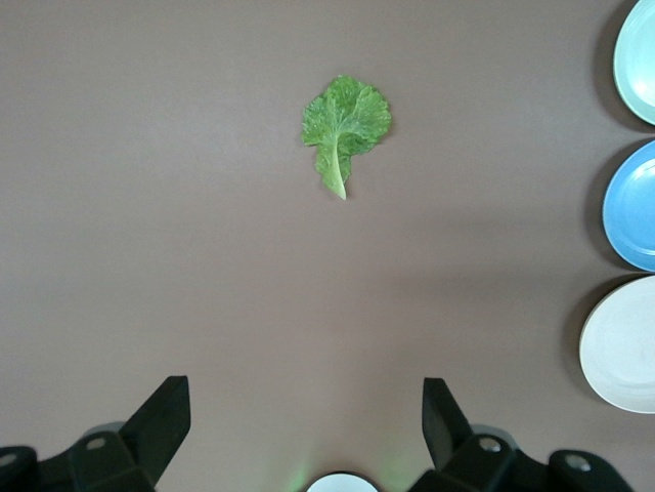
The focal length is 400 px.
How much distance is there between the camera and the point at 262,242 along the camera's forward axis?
631 millimetres

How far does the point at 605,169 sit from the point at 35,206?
35.08 inches

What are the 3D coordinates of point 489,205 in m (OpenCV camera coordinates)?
(0.240, -0.068, 0.597)

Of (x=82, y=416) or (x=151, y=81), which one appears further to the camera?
(x=82, y=416)

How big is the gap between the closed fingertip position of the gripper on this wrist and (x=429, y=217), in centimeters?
48.4

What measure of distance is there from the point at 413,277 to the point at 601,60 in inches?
15.75

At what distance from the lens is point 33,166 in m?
0.63

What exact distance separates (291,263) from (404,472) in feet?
1.38

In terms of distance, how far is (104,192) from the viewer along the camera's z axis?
2.074 feet

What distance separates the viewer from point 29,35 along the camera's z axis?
1.944 feet

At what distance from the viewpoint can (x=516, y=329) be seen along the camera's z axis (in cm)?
63.2

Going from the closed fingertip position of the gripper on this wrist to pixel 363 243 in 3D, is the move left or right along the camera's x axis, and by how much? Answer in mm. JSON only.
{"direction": "right", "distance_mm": 62}

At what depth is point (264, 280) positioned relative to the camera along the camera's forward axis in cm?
64.4

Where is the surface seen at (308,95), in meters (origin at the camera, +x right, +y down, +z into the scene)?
(-0.033, -0.227, 0.583)

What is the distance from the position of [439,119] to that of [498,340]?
14.18 inches

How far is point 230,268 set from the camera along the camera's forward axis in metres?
0.64

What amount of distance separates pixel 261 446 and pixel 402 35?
708mm

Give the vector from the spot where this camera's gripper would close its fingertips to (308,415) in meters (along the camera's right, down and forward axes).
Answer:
(-0.028, 0.224, 0.523)

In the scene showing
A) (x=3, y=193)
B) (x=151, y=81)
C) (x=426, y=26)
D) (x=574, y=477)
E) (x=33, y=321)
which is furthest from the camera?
(x=33, y=321)

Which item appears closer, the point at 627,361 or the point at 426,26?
the point at 426,26

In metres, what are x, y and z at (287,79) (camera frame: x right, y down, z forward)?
(-0.064, -0.251, 0.580)

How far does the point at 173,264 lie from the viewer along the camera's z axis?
25.55 inches

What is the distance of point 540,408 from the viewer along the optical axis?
2.148ft

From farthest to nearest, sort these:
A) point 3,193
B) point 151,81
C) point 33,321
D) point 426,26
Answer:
point 33,321
point 3,193
point 151,81
point 426,26

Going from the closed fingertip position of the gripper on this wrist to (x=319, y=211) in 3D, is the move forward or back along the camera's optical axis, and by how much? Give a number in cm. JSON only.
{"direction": "forward", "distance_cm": 45.1}

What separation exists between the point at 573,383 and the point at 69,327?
2.815ft

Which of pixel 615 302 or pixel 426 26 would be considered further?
pixel 615 302
